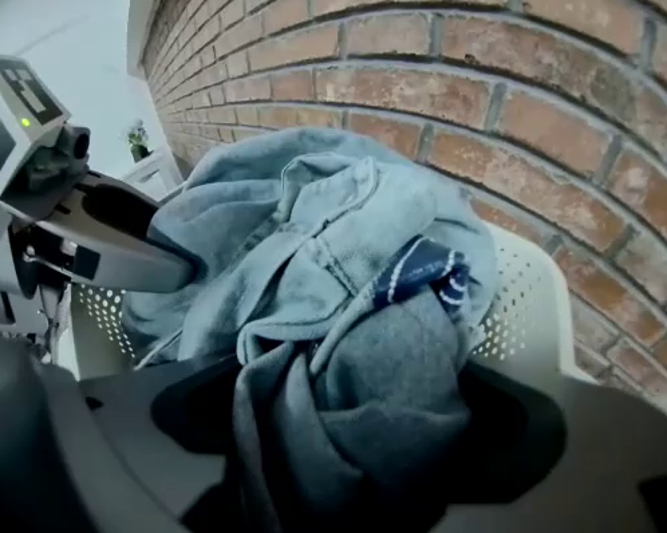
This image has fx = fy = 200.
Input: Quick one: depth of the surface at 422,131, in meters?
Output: I'd say 0.186 m.
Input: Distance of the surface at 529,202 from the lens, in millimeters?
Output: Looks like 148 mm.
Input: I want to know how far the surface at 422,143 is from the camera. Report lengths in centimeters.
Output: That's 19.6 cm.
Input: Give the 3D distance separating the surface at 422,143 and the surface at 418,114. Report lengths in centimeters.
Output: The distance is about 3.4 cm.
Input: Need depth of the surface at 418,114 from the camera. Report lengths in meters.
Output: I'd estimate 0.176 m.
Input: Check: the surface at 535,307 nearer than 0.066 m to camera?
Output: no
